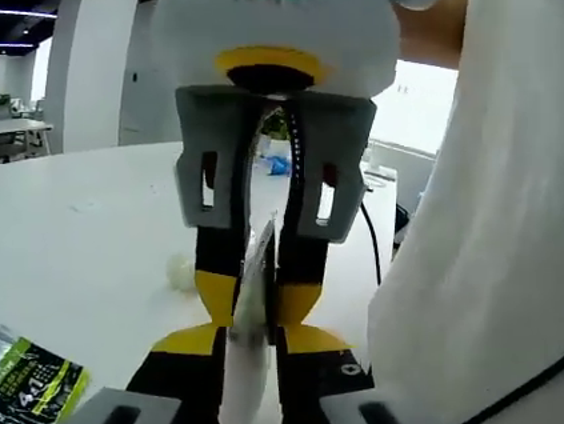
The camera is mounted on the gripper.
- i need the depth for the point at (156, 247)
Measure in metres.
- approximately 0.42 metres
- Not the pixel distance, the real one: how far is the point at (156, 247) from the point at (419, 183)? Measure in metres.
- approximately 2.30 metres
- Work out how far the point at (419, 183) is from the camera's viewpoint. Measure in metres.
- approximately 2.22 metres
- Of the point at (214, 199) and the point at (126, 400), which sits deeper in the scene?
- the point at (214, 199)
